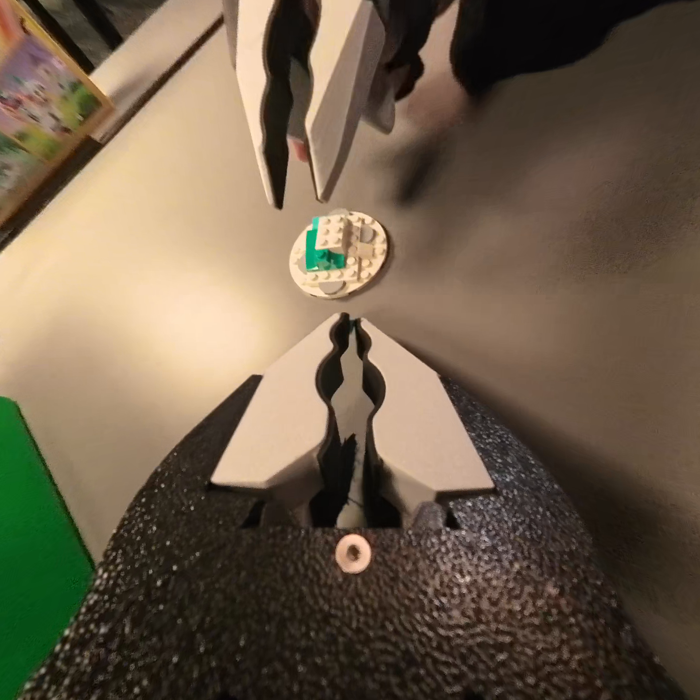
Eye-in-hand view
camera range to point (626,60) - 0.183 m.
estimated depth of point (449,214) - 0.178 m.
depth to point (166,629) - 0.042 m.
